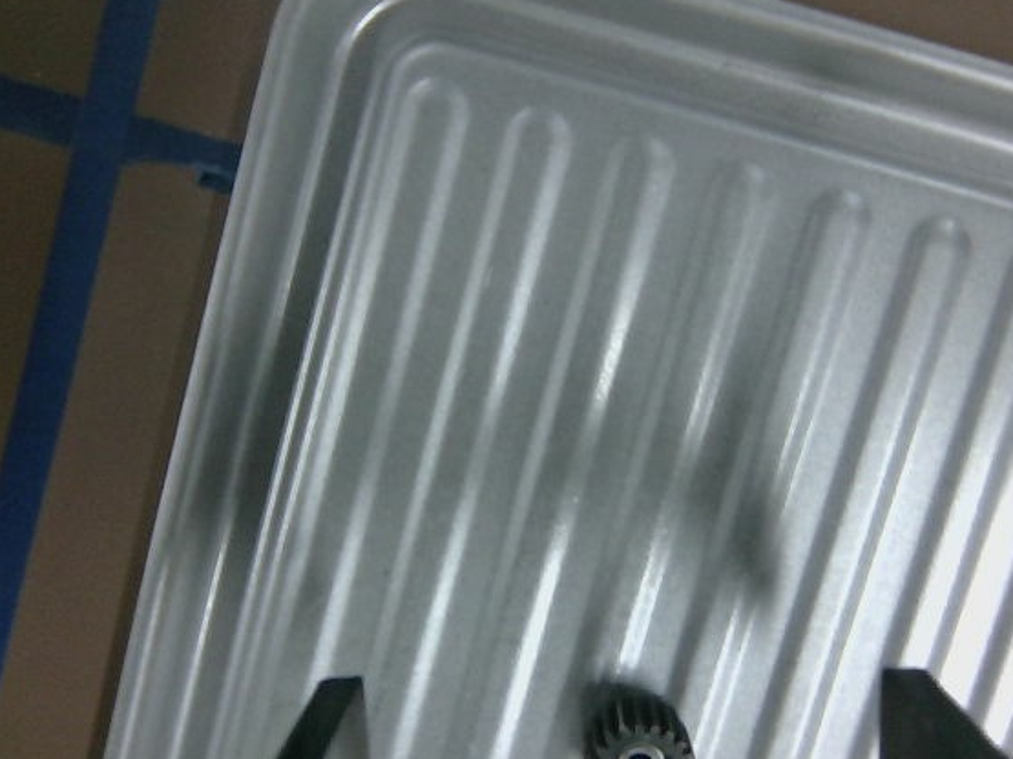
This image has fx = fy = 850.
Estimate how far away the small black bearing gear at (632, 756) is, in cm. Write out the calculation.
True size ≈ 2.1 cm
Edge pixels: (584, 756), (694, 756)
Size in pixels = 694 − 584 = 110 px
Depth = focal length × true size / size in pixels = 850 × 2.1 / 110 = 16.2 cm
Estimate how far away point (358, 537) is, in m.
0.170
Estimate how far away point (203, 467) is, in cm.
16.8
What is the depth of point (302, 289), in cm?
16.5
